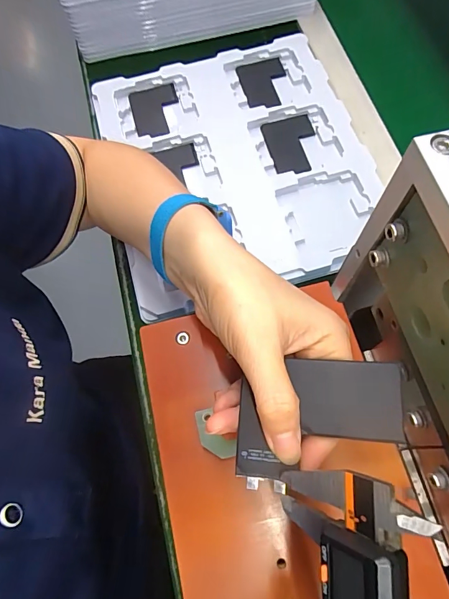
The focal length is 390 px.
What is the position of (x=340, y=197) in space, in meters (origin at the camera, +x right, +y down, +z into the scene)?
(0.131, -0.115, 0.439)

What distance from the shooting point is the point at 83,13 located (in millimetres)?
477

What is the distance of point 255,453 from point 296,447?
0.021 meters

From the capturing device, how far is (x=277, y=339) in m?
0.185

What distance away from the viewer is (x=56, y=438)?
235mm

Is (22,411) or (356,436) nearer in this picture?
(356,436)

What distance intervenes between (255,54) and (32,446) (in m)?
0.501

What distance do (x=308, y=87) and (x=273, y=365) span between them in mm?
420

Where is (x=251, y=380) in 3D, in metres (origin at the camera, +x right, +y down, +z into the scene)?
(0.013, 0.038, 0.181)

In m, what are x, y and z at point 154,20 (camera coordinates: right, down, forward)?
(-0.089, -0.357, 0.500)

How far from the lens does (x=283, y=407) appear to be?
173 millimetres

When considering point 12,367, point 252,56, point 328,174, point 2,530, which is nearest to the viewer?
point 2,530

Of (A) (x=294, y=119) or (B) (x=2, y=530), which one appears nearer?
(B) (x=2, y=530)

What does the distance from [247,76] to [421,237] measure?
419 millimetres

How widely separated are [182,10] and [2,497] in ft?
1.822

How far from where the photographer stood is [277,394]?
6.86 inches

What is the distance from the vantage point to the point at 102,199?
13.29 inches

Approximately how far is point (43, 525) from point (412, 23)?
3.330 feet

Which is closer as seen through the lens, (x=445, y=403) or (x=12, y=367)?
(x=445, y=403)

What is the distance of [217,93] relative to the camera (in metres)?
0.472

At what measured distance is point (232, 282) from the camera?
199mm

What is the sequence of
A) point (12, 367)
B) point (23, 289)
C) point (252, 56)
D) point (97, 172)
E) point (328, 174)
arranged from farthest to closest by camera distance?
point (252, 56)
point (328, 174)
point (97, 172)
point (23, 289)
point (12, 367)

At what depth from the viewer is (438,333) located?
0.166 meters
